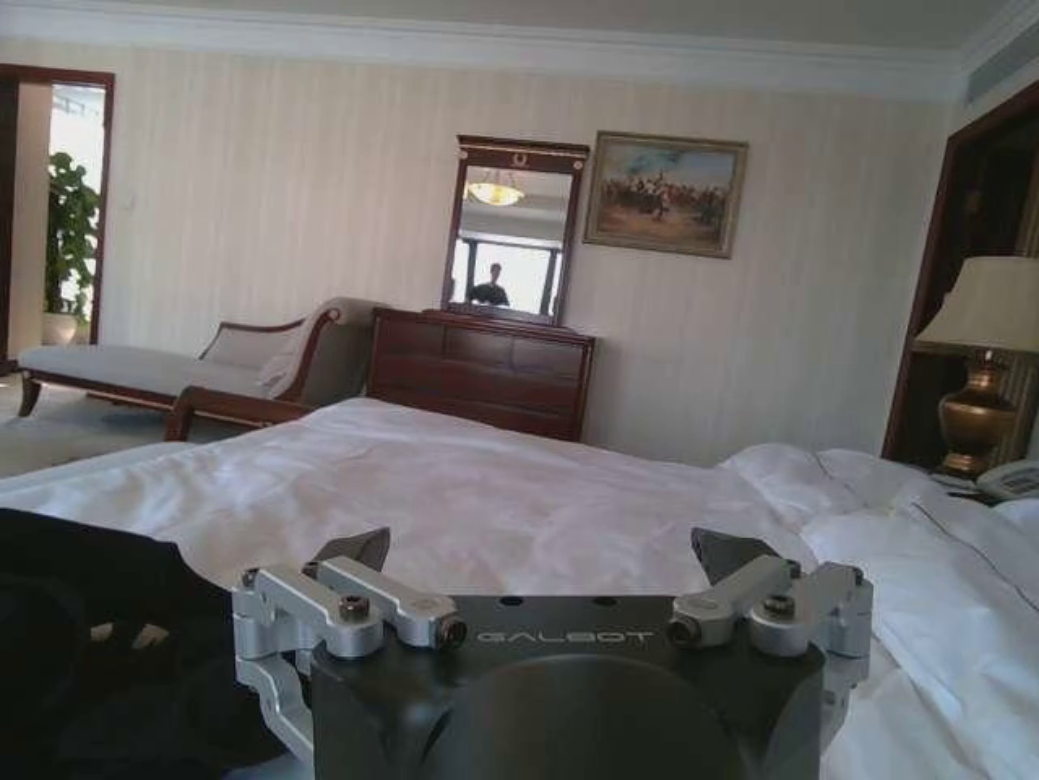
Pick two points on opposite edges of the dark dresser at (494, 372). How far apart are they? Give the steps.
Real size: about 112.1 cm
Edge pixels: (374, 353), (587, 387)
Size in pixels = sqrt((587 - 374)^2 + (387 - 353)^2) = 216 px
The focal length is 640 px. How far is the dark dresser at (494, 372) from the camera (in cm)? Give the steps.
Depth = focal length * real size / size in pixels = 640 * 112.1 / 216 = 332.1 cm
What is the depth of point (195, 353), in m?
4.060
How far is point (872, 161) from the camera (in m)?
3.212
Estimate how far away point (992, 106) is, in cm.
276.3
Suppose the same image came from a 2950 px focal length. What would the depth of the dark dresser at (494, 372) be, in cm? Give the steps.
Depth = focal length * real size / size in pixels = 2950 * 112.1 / 216 = 1531.0 cm
